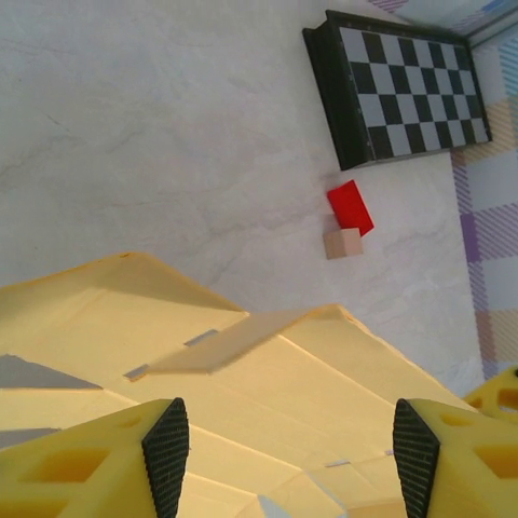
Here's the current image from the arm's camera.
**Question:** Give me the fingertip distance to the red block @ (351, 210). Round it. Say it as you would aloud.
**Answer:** Sixteen inches.

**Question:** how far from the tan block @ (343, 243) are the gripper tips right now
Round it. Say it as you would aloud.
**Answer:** Fifteen inches.

